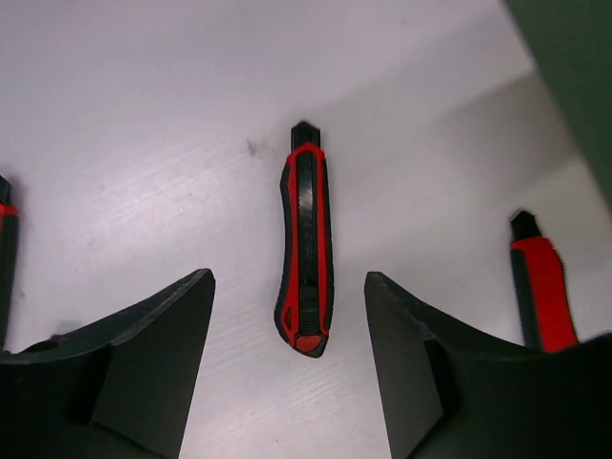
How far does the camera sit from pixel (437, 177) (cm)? approx. 26.7cm
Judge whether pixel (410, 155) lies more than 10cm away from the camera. yep
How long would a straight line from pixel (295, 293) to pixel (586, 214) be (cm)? approx. 22.3cm
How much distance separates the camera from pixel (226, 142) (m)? approx. 0.259m
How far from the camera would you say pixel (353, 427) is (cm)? approx. 26.9cm
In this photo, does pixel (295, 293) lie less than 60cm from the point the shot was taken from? yep
